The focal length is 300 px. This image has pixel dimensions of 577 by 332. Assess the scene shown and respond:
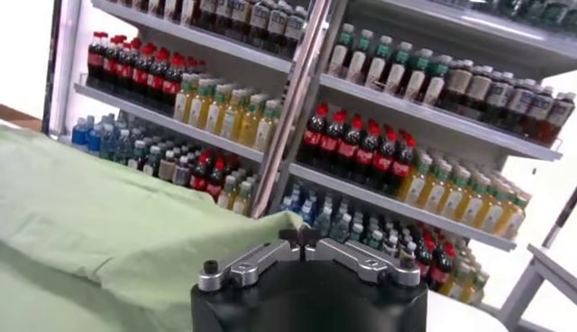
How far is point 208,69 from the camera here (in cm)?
146.5

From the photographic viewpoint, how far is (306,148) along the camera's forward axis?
1.156 metres

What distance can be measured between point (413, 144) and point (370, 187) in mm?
220

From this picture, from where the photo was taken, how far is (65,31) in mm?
1860

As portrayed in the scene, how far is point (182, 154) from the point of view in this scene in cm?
133.0

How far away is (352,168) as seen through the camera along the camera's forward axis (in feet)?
3.784

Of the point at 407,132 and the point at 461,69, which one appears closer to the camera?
the point at 461,69

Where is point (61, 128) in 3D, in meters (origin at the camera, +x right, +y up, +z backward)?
(-1.590, 0.282, -2.047)

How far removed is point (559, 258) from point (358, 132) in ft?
2.346

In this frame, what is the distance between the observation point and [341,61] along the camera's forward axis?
1.092 m

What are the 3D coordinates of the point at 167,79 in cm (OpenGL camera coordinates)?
(-49.9, 35.8, -119.2)

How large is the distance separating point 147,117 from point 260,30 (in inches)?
22.35

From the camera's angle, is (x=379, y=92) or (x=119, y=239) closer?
(x=119, y=239)

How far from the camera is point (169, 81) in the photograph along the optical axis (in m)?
1.192

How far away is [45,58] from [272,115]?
5.998ft

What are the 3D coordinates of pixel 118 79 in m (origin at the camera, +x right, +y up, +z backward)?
(-0.719, 0.371, -1.231)

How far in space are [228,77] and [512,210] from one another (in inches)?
51.73

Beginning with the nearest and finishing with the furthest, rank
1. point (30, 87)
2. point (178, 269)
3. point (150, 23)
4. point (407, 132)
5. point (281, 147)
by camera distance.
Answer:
point (178, 269) < point (281, 147) < point (150, 23) < point (407, 132) < point (30, 87)

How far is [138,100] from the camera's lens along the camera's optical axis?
1237 millimetres

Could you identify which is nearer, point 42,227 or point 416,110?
point 42,227

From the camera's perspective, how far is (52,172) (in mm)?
417

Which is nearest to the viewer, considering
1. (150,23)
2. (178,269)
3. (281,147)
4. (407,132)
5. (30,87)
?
(178,269)

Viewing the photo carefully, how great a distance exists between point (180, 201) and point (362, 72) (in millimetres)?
885
